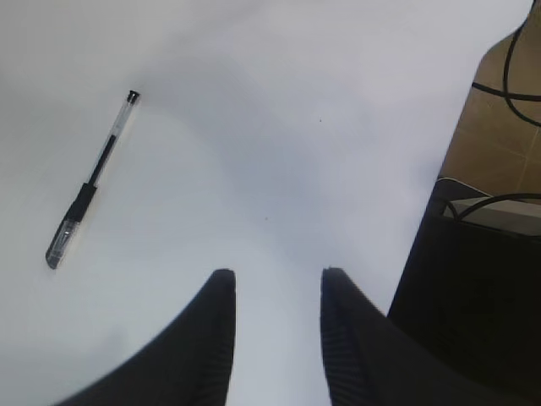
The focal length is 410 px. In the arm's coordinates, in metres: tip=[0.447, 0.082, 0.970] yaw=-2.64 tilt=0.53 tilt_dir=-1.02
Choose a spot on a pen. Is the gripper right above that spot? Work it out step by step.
Pen: pixel (73, 216)
Where the gripper would land: (281, 273)
Offset right in the image ≈ -0.158 m
Offset up in the image ≈ 0.042 m
Image right, in the arm's axes = (cos(yaw), sin(yaw)) = (cos(-2.64), sin(-2.64)) = (-0.877, -0.481)
Image up, in the arm's axes = (-sin(yaw), cos(yaw)) = (0.481, -0.877)
Move = offset right × image right + offset up × image up = -0.158 × (-0.877, -0.481) + 0.042 × (0.481, -0.877) = (0.159, 0.039) m
New position = tip + move = (0.447, 0.082) + (0.159, 0.039) = (0.606, 0.121) m
Length of the move = √(0.159² + 0.039²) = 0.164 m
Lined up (within 0.02 m)? 0.164 ≥ 0.02, so no
